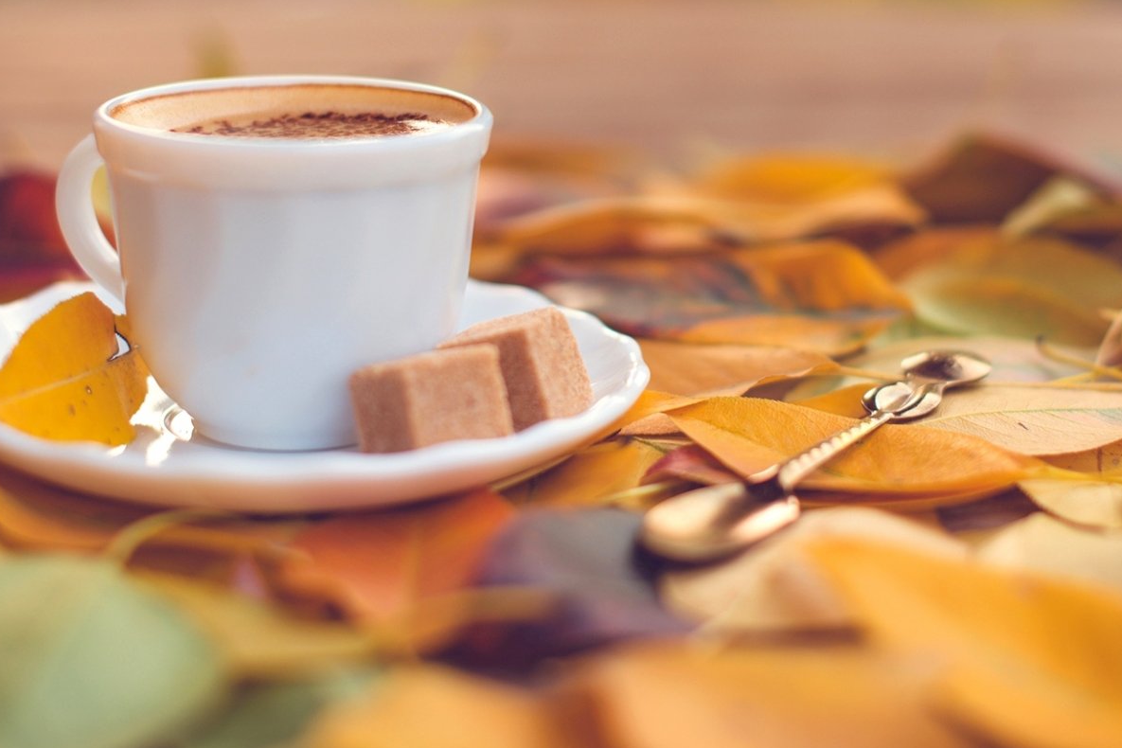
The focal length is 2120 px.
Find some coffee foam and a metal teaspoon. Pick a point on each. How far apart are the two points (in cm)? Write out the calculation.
Coffee foam: pixel (295, 106), depth ≈ 46.6 cm
Metal teaspoon: pixel (775, 486), depth ≈ 37.7 cm
Gap in the image plane ≈ 12.0 cm
Depth gap = 46.6 − 37.7 = 8.9 cm
Total distance = √(gap in the image plane² + depth gap²) = √(12.0² + 8.9²) = 14.9 cm
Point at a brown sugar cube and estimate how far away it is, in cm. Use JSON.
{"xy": [430, 399], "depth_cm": 38.5}
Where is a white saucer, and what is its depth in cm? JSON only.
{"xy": [258, 473], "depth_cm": 35.8}
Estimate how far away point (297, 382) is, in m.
0.407
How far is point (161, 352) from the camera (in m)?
0.418
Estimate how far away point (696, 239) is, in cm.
52.2
